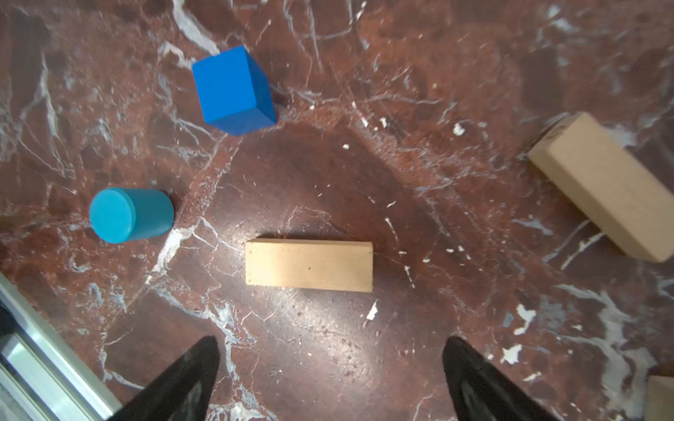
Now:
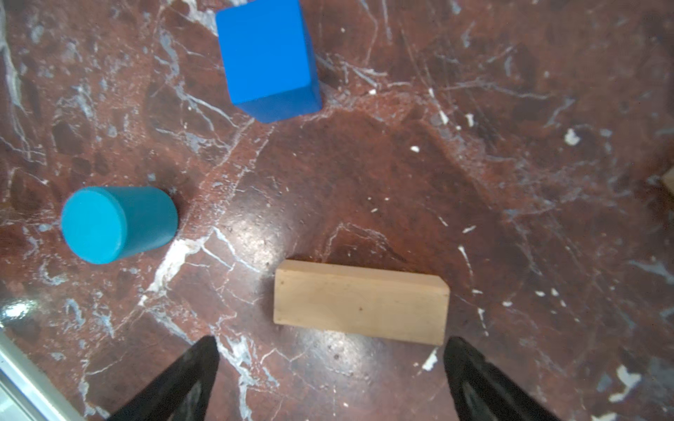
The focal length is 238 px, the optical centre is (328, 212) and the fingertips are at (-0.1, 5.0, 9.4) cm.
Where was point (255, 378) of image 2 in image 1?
[237, 337]
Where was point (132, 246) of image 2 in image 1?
[140, 230]
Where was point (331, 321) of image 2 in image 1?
[288, 279]
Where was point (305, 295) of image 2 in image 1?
[267, 261]
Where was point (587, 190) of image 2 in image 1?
[474, 168]
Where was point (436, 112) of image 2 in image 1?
[358, 118]
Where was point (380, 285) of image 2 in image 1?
[321, 248]
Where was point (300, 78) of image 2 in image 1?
[249, 101]
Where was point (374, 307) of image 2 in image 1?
[319, 265]
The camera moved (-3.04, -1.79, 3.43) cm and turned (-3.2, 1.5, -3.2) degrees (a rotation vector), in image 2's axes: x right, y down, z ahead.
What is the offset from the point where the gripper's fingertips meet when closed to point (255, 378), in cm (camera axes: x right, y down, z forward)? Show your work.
Match in image 1: (237, 337)
Lens distortion: small
Without the rotation = (237, 337) rotated by (3.2, -1.5, 3.2) degrees = (226, 316)
Disparity in y = 316 - 378 = -62 px
Pixels from centre = 316 - 212 = 104 px
Depth = (focal length · move down - pixels from centre · move ahead) / disparity = (238 · (-1.79) - 104 · 3.43) / (-62) = (-426.02 - 356.72) / (-62) = -782.74 / (-62) = 12.6 cm
Right of the camera ≈ -3.9 cm
Down from the camera ≈ 8.2 cm
From the fingertips = (right, down, depth) - fingertips = (-3.9, 8.2, 12.6) - (-0.1, 5.0, 9.4) = (-3.8, 3.2, 3.2) cm
Between the fingers? no
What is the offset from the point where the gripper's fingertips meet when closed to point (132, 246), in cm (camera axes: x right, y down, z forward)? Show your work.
Match in image 1: (140, 230)
Lens distortion: small
Without the rotation = (140, 230) rotated by (3.2, -1.5, 3.2) degrees = (130, 206)
Disparity in y = 206 - 246 = -40 px
Pixels from centre = 206 - 212 = -6 px
Depth = (focal length · move down - pixels from centre · move ahead) / disparity = (238 · (-1.79) - (-6) · 3.43) / (-40) = (-426.02 - (-20.58)) / (-40) = -405.44 / (-40) = 10.1 cm
Right of the camera = (x - centre x) · depth / focal length = (132 - 328) · 10.1 / 238 = -8.3 cm
Down from the camera = (y - centre y) · depth / focal length = (246 - 212) · 10.1 / 238 = 1.4 cm
From the fingertips = (right, down, depth) - fingertips = (-8.3, 1.4, 10.1) - (-0.1, 5.0, 9.4) = (-8.2, -3.6, 0.7) cm
Between the fingers? no
